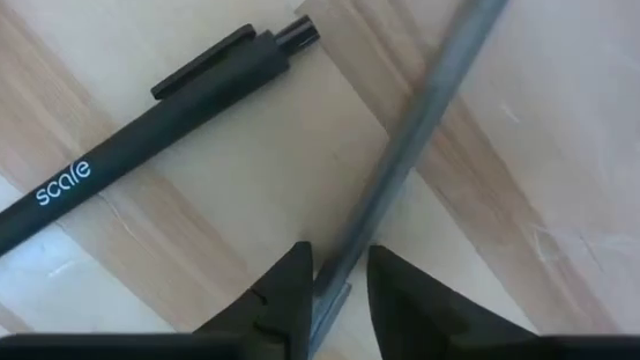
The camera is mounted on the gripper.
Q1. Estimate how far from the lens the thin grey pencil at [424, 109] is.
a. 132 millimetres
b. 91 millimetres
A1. b

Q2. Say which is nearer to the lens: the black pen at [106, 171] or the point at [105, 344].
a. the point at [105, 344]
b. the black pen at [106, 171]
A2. a

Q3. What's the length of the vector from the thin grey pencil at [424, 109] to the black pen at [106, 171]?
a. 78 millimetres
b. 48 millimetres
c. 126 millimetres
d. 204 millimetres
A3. a

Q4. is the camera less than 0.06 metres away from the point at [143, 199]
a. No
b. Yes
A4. a

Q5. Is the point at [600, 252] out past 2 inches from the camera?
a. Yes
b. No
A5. a

